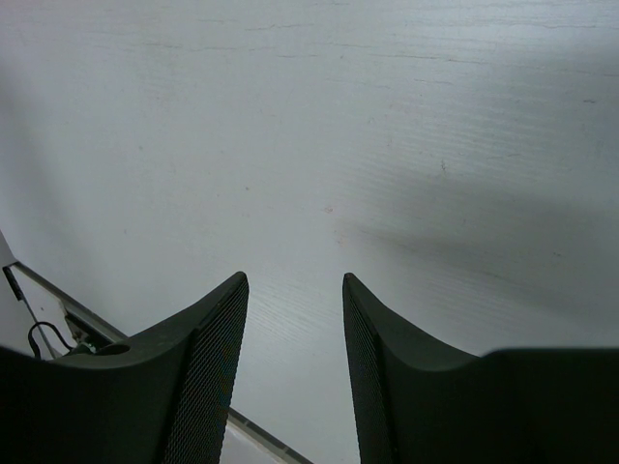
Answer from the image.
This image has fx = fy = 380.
Would you say the point at (373, 64) lies more than 30 cm from where the camera is? (Y/N)
N

Distance from camera to the point at (25, 41) minus distance to the point at (520, 284): what is it in centimeters?
15.8 cm

Is the point at (485, 333) nearer the camera than the point at (541, 255) is? (Y/N)
N

What's the camera depth reading for the point at (132, 295) in centimeters?
46.3 cm

Tell me how far into the scene the point at (300, 242) sits, measured from the camera. Answer in centimeters.
25.2 cm

What's the as-the-crow-flies distance from the point at (300, 242) to the point at (520, 284) in centimeters?
13.1 cm

